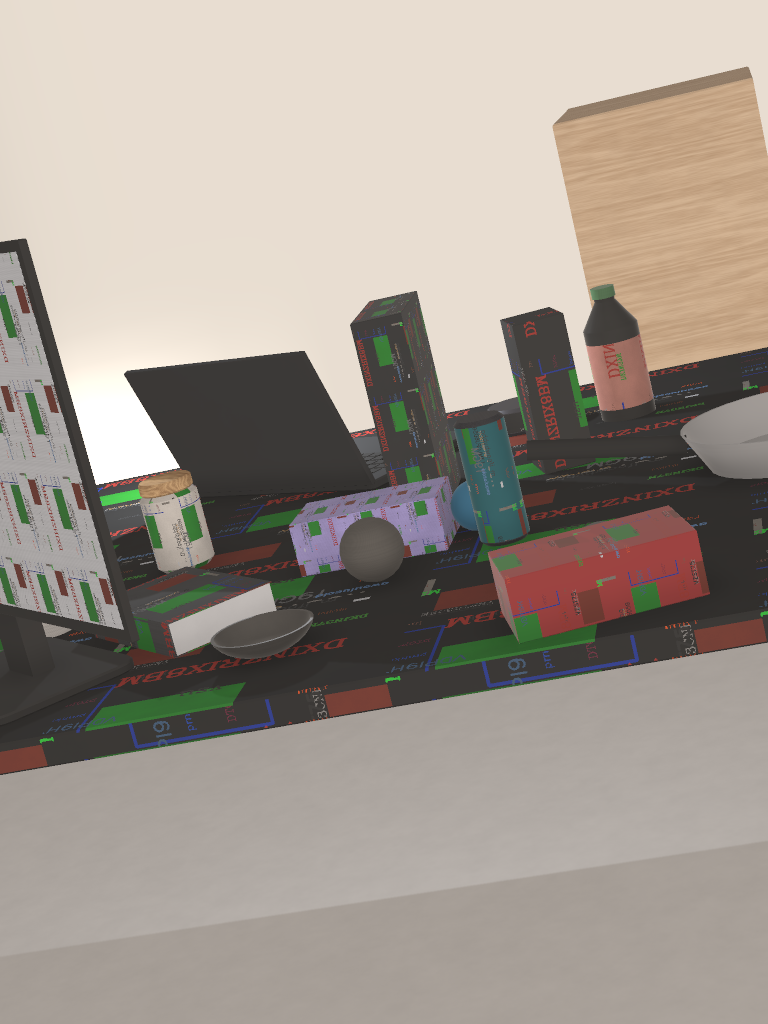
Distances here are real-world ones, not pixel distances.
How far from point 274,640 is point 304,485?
69.5cm

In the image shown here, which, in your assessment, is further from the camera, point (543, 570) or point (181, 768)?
point (181, 768)

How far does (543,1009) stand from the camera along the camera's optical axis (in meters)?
2.98

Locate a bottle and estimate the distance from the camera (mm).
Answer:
[617, 359], 2435 mm

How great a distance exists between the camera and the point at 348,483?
243.4cm

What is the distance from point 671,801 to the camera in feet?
11.86

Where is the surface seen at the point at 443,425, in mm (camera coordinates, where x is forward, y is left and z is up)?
(2304, -70, 102)

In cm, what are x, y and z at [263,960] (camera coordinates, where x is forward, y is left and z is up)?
(338.0, 20.9, -77.8)

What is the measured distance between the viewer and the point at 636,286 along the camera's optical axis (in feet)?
16.38

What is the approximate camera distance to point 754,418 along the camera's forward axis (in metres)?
2.20

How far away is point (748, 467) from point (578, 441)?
190 millimetres

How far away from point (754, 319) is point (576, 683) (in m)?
1.18

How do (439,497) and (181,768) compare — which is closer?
(439,497)

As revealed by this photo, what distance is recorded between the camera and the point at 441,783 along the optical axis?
3974 mm

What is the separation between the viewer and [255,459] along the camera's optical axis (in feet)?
8.21

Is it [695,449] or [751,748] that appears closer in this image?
[695,449]

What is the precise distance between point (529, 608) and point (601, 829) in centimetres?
196.7

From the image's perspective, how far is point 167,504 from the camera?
221.5 centimetres
